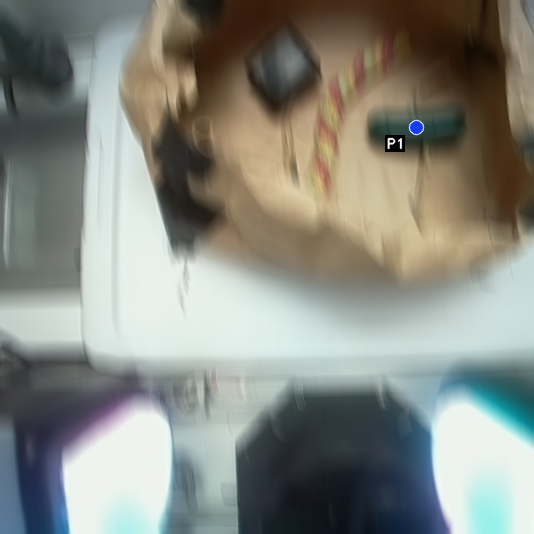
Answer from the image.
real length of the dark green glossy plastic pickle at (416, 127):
0.075 m
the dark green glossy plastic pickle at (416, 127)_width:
0.024 m
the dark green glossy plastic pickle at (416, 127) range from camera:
0.279 m
